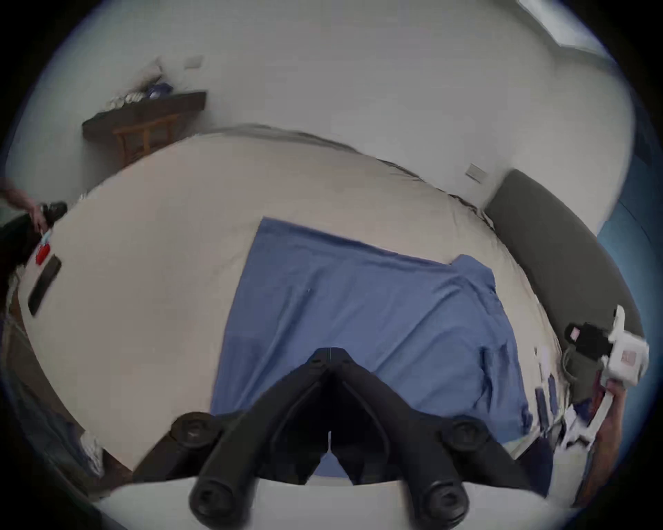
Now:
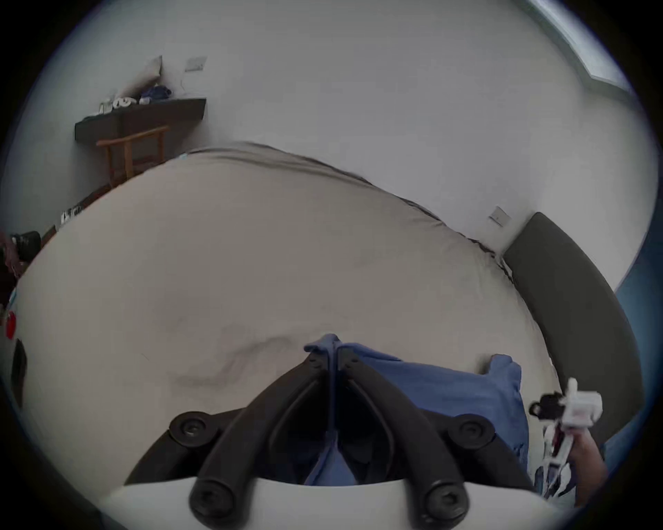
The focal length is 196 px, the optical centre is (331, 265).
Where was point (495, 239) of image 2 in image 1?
[474, 194]
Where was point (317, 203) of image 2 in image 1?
[311, 160]
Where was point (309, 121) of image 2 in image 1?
[299, 103]
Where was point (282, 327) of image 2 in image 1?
[292, 213]
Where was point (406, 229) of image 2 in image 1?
[385, 179]
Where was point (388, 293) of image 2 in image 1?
[365, 207]
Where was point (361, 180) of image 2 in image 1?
[347, 148]
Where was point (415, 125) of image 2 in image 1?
[389, 99]
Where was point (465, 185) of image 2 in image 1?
[439, 146]
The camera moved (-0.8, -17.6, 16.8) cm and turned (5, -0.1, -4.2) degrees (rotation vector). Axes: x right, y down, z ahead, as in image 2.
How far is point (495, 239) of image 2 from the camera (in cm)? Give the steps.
Same point in image 1: (474, 194)
Lens distortion: too large to triangulate
Depth ≈ 106.4 cm
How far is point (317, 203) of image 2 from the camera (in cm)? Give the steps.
Same point in image 1: (311, 160)
Lens distortion: too large to triangulate
Depth ≈ 59.7 cm
